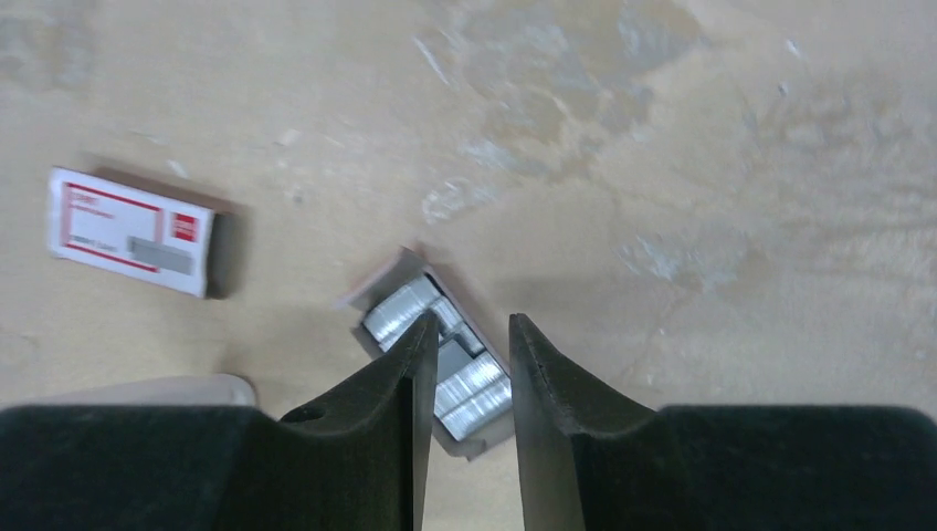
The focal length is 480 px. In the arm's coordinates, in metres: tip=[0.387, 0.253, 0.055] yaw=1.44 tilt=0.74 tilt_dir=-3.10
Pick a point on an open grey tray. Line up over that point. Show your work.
Open grey tray: pixel (376, 285)
Where the gripper would land: (490, 294)
Offset right in the image ≈ -0.047 m
Offset up in the image ≈ 0.003 m
Image right, in the arm's axes = (cos(yaw), sin(yaw)) = (cos(1.44), sin(1.44)) = (0.130, 0.991)
Image up, in the arm's axes = (-sin(yaw), cos(yaw)) = (-0.991, 0.130)
Move = offset right × image right + offset up × image up = -0.047 × (0.130, 0.991) + 0.003 × (-0.991, 0.130) = (-0.009, -0.046) m
Goal = tip + move = (0.387, 0.253) + (-0.009, -0.046) = (0.378, 0.207) m
Distance to move = √((-0.009)² + (-0.046)²) = 0.047 m
Lined up before moving (within 0.02 m)? 0.047 ≥ 0.02, so no
